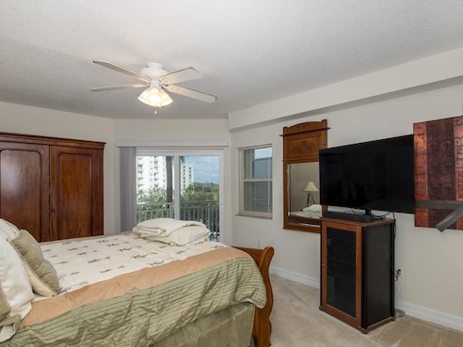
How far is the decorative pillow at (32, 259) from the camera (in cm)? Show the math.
Endpoints: (19, 229), (52, 296)
True span ≈ 39.8 cm
Span in pixels = √((52 − 19)² + (296 − 229)²) = 75 px
Focal length ≈ 270 px
Depth = focal length × true span ÷ span in pixels = 270 × 39.8 ÷ 75 = 143.3 cm
